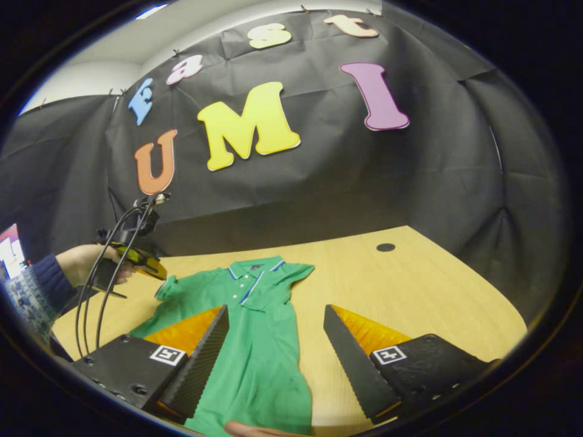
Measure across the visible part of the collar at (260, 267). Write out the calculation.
True span ≈ 15.2 cm
Endpoints: (229, 272), (282, 265)
Apparent span = √((282 − 229)² + (272 − 265)²) = 53 px
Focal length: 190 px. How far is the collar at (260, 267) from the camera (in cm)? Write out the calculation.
Distance = focal length × true span / apparent span = 190 × 15.2 / 53 = 54.5 cm
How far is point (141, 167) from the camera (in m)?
0.724
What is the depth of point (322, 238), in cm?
63.0
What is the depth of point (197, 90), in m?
0.606
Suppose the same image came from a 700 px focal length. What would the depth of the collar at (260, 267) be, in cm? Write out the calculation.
Distance = focal length × true span / apparent span = 700 × 15.2 / 53 = 200.8 cm
